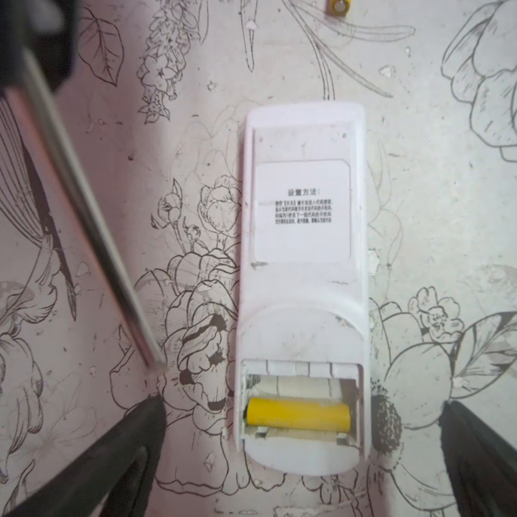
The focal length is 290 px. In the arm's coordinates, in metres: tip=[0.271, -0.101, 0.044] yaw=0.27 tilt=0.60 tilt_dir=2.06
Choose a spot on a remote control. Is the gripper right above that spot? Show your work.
Remote control: pixel (302, 224)
Going straight down, the gripper lands at: (310, 381)
Offset right in the image: about -0.002 m
Offset up in the image: about 0.066 m
Image right, in the arm's axes = (cos(yaw), sin(yaw)) = (cos(0.27), sin(0.27)) = (0.964, 0.267)
Image up, in the arm's axes = (-sin(yaw), cos(yaw)) = (-0.267, 0.964)
Move = offset right * image right + offset up * image up = -0.002 * (0.964, 0.267) + 0.066 * (-0.267, 0.964) = (-0.020, 0.063) m
Target = tip + move = (0.271, -0.101) + (-0.020, 0.063) = (0.251, -0.038) m
Length of the move = sqrt((-0.020)^2 + 0.063^2) = 0.066 m
Lined up (within 0.02 m)? 0.066 >= 0.02, so no
